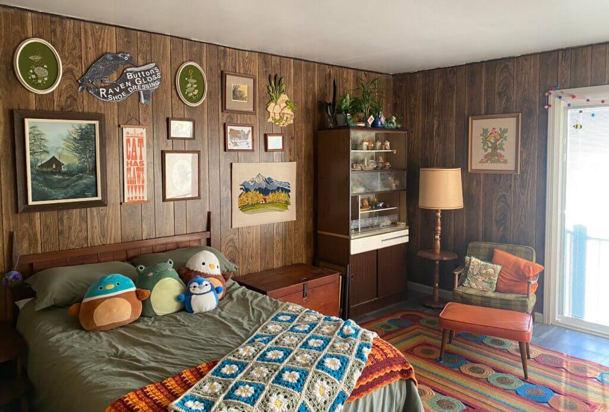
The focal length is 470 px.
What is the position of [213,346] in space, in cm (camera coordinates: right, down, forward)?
(-51, 79, 263)

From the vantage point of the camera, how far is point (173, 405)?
6.45 ft

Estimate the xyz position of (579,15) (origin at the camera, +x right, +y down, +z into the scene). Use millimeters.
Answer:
(1957, -1359, 3355)

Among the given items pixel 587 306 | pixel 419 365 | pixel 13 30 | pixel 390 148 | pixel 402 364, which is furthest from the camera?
pixel 390 148

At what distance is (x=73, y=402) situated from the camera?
85.8 inches

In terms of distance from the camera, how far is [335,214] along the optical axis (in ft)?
15.8

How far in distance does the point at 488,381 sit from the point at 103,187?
3.21 metres

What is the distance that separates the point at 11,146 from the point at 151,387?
2.00m

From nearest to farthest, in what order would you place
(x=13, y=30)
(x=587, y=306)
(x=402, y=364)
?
(x=402, y=364) → (x=13, y=30) → (x=587, y=306)

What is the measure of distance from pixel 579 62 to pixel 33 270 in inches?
190

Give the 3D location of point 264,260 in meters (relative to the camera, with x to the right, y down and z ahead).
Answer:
(-0.39, 0.54, 4.61)

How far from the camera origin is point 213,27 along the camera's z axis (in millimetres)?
3607

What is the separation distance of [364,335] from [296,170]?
244 centimetres

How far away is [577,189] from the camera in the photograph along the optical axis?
446 cm

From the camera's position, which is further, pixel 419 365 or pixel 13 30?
pixel 419 365

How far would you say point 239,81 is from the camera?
14.0ft

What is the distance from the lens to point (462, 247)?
529cm

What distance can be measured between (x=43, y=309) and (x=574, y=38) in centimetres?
459

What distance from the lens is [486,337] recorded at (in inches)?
171

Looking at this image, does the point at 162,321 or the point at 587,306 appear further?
the point at 587,306

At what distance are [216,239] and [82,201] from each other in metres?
1.20

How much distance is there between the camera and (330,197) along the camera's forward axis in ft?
15.9

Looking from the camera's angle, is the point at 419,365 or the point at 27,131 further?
the point at 419,365
